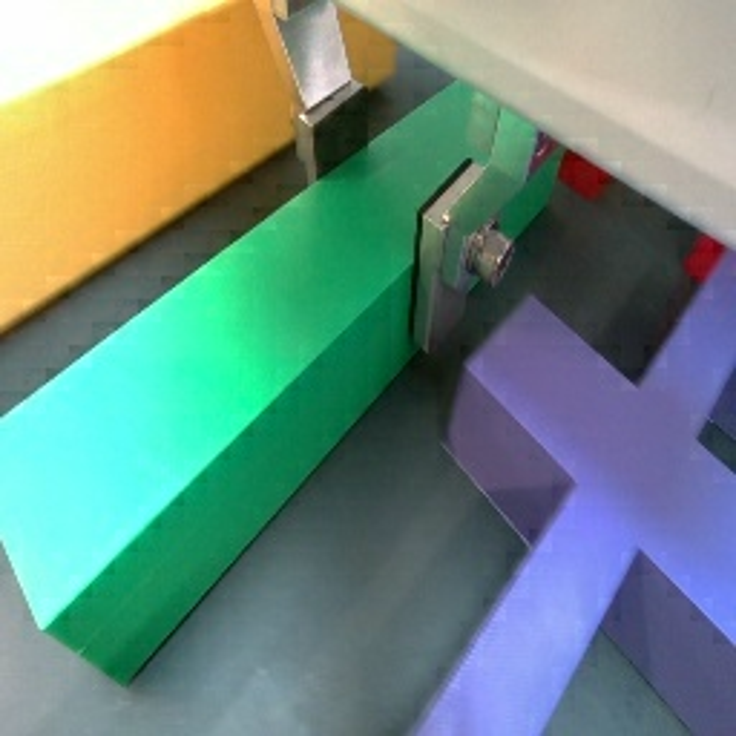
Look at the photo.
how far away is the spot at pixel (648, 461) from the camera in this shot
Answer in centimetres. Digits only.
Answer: 10.4
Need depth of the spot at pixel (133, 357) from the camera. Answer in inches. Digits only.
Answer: 4.4
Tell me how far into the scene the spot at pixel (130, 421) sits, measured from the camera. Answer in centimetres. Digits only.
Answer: 10.2
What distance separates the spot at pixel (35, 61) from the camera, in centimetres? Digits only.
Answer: 12.9
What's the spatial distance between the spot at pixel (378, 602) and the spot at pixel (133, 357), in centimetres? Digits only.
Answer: 7.7
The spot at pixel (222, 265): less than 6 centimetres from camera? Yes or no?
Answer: No.
